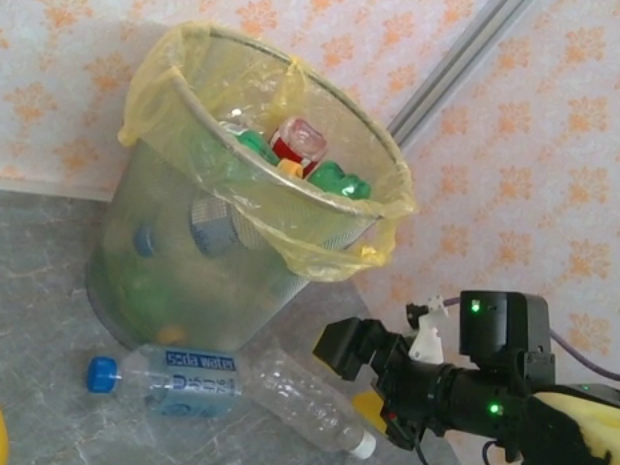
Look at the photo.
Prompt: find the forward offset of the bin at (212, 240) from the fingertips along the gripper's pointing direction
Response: 32.8 cm.

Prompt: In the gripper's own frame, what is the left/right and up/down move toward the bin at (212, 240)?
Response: 4.0 cm left / 13.1 cm down.

